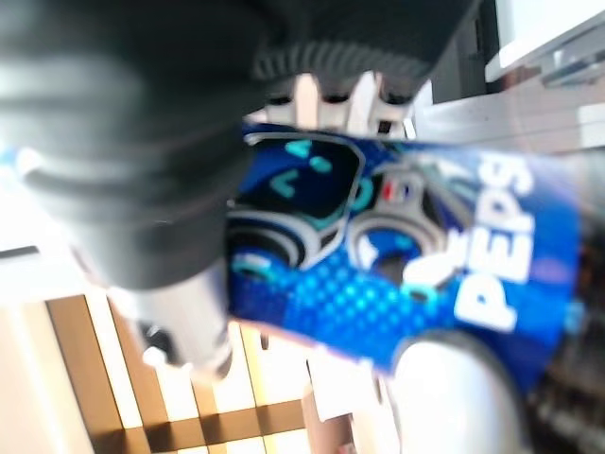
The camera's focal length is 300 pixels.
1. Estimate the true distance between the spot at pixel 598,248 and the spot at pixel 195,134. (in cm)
I get 9.3 centimetres.
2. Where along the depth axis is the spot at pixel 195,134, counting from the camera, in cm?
Roughly 5.3 centimetres from the viewpoint.
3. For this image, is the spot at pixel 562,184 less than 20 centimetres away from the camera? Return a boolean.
true
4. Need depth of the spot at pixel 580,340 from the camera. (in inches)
About 2.6 inches from the camera.
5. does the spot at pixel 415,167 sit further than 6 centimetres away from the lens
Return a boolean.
true
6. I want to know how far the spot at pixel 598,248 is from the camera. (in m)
Depth: 0.069 metres.
